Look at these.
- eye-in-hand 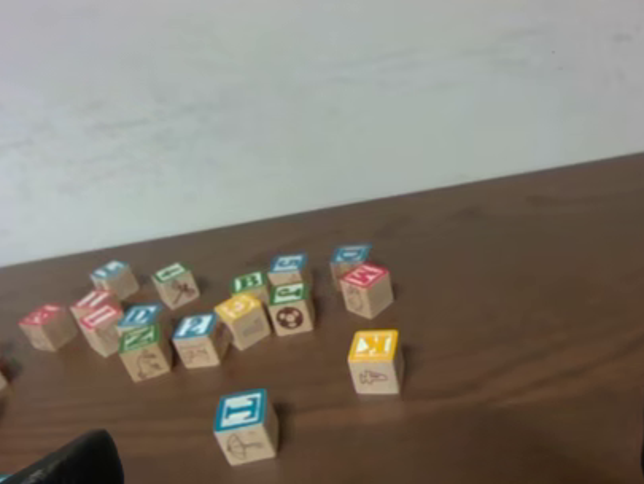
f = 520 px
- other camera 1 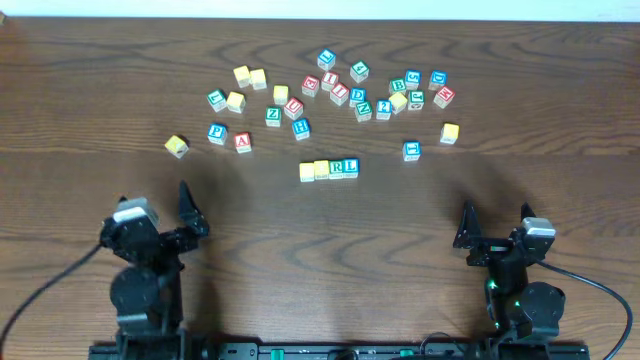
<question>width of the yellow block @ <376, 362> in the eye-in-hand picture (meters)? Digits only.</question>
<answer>0.032</answer>
